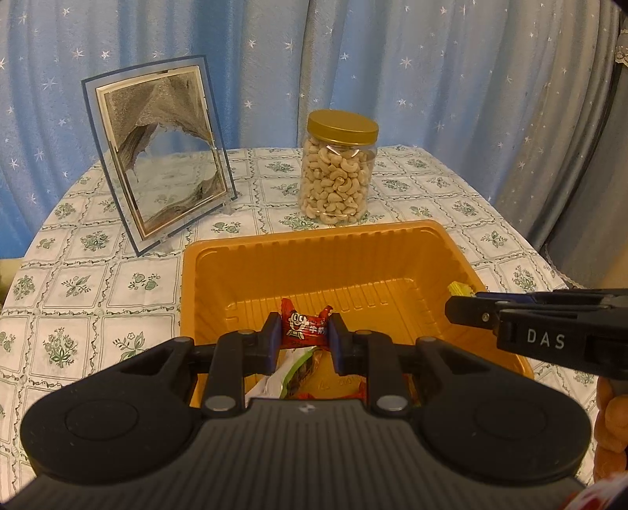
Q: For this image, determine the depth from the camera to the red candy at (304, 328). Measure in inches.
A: That's 5.6 inches.
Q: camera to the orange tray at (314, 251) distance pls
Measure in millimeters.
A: Somewhere near 280 millimeters.
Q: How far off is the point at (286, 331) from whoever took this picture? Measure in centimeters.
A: Roughly 14.1 centimeters from the viewpoint.
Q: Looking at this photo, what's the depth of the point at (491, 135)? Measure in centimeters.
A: Its depth is about 71.4 centimeters.
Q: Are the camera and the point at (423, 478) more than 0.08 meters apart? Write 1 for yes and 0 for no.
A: 0
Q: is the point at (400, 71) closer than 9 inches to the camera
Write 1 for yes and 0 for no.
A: 0
